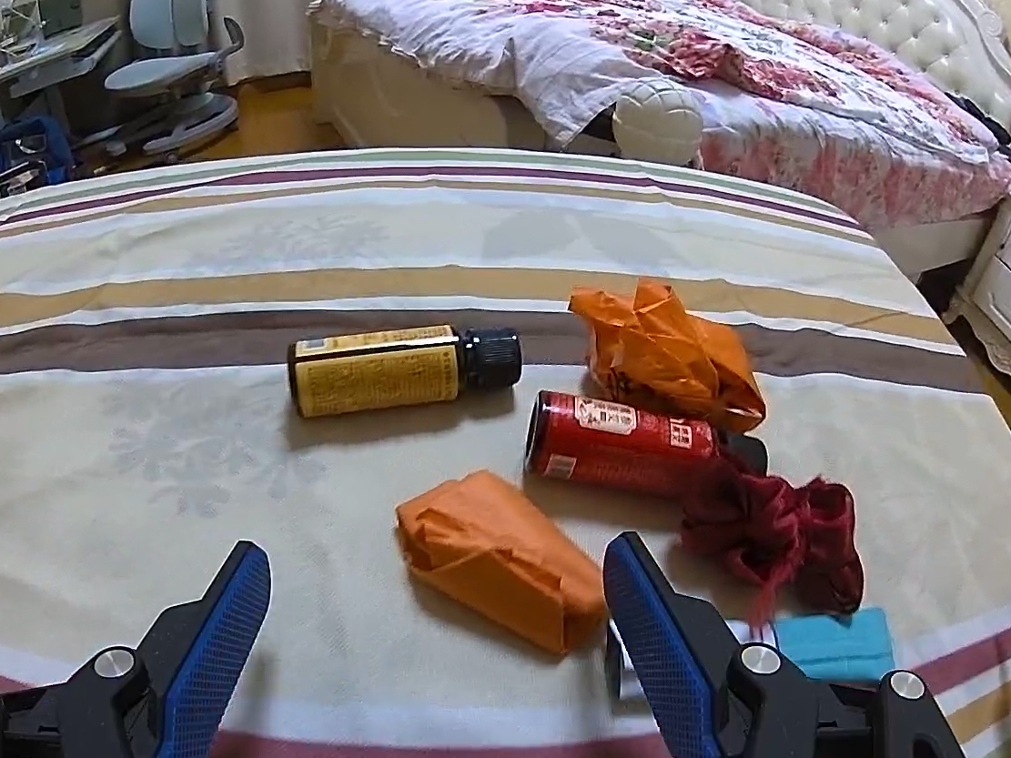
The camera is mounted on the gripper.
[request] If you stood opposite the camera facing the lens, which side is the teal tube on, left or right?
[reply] left
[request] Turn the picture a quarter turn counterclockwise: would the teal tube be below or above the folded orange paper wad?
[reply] above
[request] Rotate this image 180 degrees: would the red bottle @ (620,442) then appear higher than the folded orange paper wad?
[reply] no
